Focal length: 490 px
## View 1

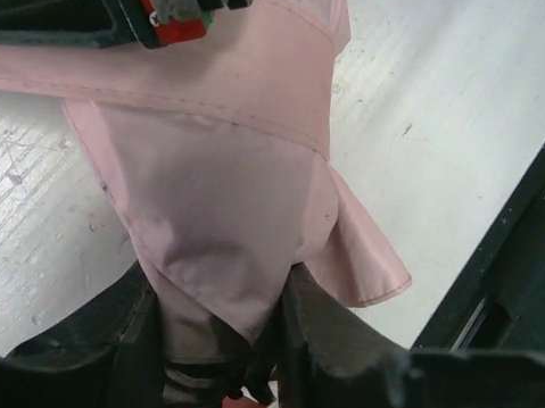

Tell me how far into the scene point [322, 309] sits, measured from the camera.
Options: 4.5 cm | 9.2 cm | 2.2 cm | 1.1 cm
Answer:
9.2 cm
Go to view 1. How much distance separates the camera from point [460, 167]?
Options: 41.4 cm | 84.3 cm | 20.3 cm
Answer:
20.3 cm
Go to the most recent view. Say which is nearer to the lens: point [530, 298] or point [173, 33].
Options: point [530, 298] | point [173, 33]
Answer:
point [173, 33]
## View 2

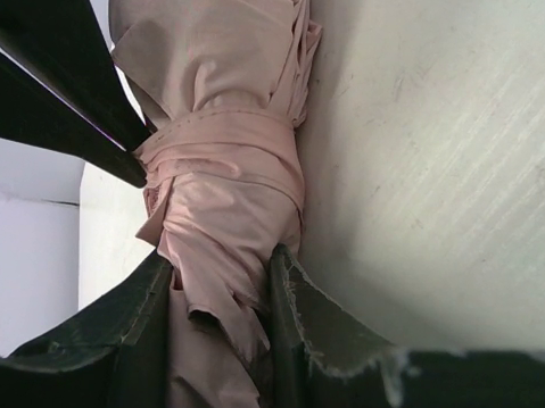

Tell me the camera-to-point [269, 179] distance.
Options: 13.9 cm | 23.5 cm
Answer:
13.9 cm
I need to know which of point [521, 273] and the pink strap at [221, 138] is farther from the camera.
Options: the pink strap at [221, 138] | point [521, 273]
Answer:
the pink strap at [221, 138]
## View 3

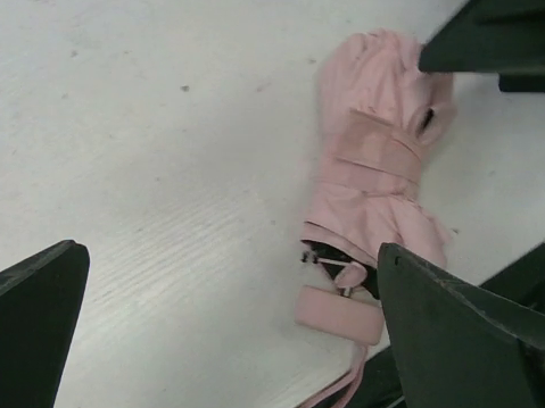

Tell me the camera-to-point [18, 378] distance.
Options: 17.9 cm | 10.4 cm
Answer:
10.4 cm
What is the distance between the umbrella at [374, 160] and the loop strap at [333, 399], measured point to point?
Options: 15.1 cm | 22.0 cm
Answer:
15.1 cm
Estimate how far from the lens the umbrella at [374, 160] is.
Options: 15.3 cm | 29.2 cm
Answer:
29.2 cm
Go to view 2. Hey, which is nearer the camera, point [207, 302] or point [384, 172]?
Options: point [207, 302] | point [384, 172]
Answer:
point [207, 302]
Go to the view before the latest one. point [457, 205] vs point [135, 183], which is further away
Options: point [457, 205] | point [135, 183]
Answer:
point [135, 183]
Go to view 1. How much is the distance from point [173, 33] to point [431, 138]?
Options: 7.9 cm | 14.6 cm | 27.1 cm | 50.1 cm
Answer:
14.6 cm
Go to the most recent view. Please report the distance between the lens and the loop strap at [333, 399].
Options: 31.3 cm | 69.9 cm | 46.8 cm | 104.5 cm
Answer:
31.3 cm
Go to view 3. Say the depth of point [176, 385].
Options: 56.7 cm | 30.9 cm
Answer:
30.9 cm
